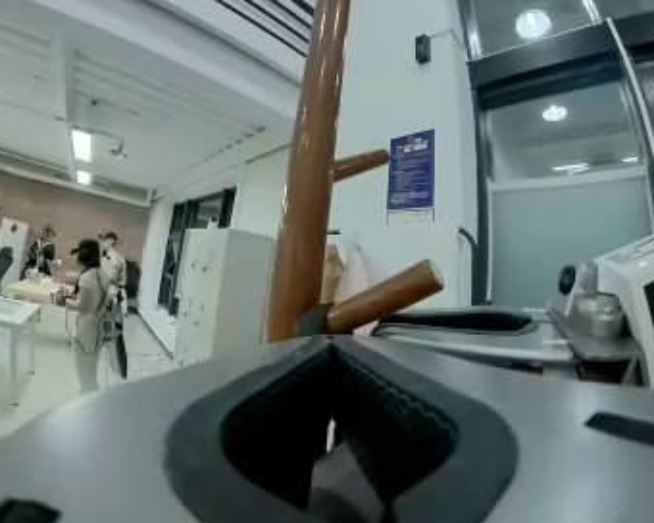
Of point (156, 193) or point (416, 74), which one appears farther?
point (156, 193)

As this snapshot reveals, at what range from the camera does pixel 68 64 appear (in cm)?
137.1

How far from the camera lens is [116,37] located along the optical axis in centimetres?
103.1

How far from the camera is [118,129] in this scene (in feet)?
8.619

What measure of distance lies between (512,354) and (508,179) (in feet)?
5.878

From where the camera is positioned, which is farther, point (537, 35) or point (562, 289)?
point (537, 35)

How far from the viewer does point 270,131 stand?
8.325 feet

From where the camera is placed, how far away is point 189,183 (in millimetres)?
3969

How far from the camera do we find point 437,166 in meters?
1.440

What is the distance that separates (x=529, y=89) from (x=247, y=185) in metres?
2.677

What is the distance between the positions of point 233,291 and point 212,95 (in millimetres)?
1424

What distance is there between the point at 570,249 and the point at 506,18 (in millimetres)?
1682

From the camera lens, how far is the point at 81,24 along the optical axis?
897mm

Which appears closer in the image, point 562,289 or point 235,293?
point 562,289

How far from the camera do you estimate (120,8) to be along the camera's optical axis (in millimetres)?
972

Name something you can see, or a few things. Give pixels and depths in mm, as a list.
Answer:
- coat rack (310,149): 179 mm

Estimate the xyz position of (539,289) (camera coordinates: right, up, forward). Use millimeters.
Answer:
(1132, -194, 1384)

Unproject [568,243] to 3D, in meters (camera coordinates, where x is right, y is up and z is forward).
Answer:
(1.264, 0.039, 1.278)
